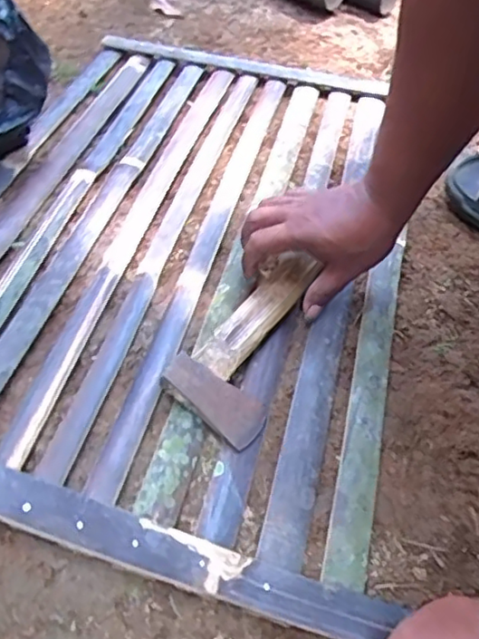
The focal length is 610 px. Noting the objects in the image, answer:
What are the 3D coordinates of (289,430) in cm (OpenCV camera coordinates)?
(4.0, 8.9, 50.3)

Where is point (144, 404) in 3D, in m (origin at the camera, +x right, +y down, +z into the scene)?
(-0.079, 0.069, 0.503)

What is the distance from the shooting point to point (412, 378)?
560 mm

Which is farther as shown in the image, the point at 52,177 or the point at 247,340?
the point at 52,177

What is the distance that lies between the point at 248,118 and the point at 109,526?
1.802ft

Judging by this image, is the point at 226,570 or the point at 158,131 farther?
the point at 158,131

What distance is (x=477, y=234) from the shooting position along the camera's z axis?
2.247ft

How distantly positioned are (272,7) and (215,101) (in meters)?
0.333

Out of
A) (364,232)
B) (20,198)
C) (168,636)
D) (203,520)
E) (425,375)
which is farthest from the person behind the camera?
(20,198)

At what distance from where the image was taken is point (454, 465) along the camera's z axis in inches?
20.09

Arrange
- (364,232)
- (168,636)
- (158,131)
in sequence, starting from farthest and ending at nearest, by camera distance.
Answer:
(158,131)
(364,232)
(168,636)

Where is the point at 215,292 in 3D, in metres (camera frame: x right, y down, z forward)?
(-0.024, -0.027, 0.594)

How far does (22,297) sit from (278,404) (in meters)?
0.255

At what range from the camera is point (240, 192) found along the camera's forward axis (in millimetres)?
682

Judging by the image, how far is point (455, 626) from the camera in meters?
0.387

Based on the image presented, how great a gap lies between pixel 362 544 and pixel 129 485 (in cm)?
17.7

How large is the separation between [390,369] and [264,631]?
243mm

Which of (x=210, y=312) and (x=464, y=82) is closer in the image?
(x=464, y=82)

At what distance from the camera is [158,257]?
24.08 inches

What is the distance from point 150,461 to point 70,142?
43.2 centimetres

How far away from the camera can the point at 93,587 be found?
424 mm

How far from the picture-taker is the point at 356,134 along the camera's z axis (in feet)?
2.541

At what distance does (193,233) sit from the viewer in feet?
2.126
